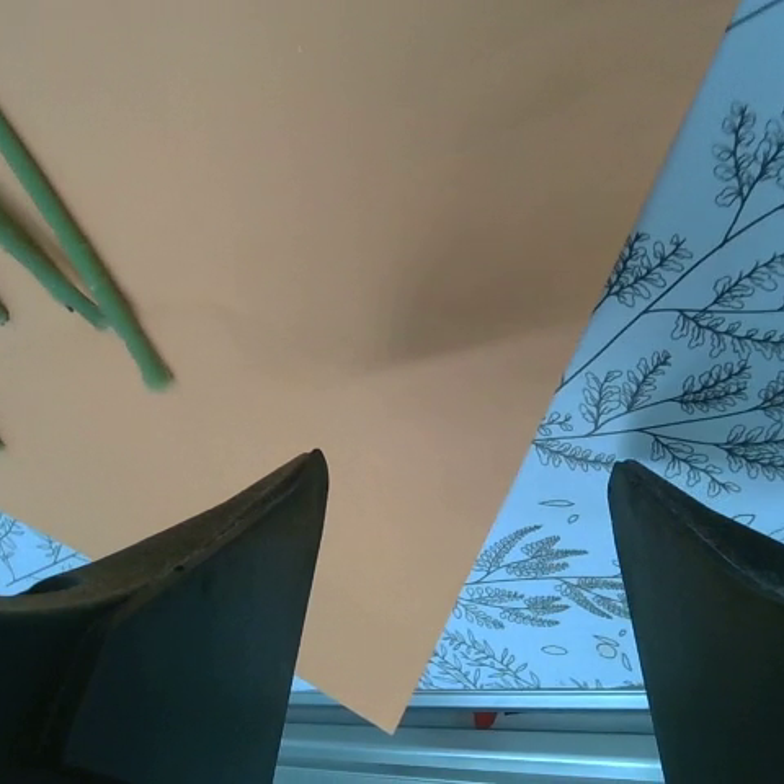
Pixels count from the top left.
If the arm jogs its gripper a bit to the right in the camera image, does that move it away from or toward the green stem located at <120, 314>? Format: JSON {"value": "away from"}
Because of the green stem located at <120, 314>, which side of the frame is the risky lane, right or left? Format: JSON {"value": "left"}
